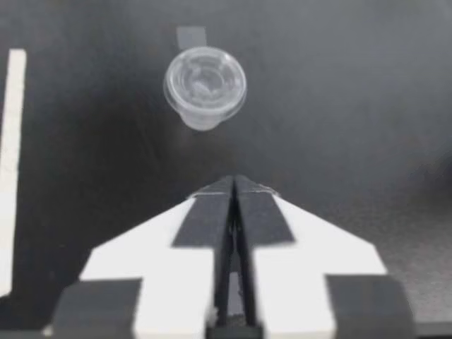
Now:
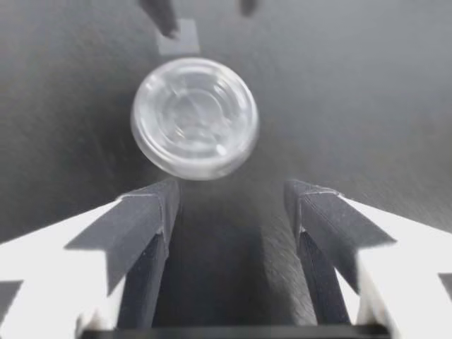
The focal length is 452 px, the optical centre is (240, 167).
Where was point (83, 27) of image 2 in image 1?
[126, 27]
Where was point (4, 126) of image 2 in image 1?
[73, 92]
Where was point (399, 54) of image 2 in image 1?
[350, 50]
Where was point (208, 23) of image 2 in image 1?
[214, 26]
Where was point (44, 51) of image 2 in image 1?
[99, 43]
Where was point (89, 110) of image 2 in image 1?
[131, 83]
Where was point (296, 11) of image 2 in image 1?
[276, 19]
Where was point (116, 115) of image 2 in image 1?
[150, 87]
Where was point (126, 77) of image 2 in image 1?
[157, 62]
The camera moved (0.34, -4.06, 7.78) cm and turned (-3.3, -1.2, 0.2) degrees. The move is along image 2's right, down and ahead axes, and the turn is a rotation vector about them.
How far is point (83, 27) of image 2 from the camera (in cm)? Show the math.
In image 1: (126, 27)
Lens distortion: small
Without the rotation = (126, 27) rotated by (3.3, 1.2, -0.2) degrees = (133, -1)
Parallax in x = 133 - 83 = 50 px
Pixels from centre = 133 - 240 = -107 px
Depth = (focal length · move right - pixels from centre · move ahead) / parallax = (452 · 0.34 - (-107) · 7.78) / 50 = (153.68 - (-832.46)) / 50 = 986.14 / 50 = 19.7 cm
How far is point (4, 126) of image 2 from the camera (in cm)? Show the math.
In image 1: (73, 92)
Lens distortion: small
Without the rotation = (73, 92) rotated by (3.3, 1.2, -0.2) degrees = (82, 66)
Parallax in x = 82 - 4 = 78 px
Pixels from centre = 82 - 240 = -158 px
Depth = (focal length · move right - pixels from centre · move ahead) / parallax = (452 · 0.34 - (-158) · 7.78) / 78 = (153.68 - (-1229.24)) / 78 = 1382.92 / 78 = 17.7 cm
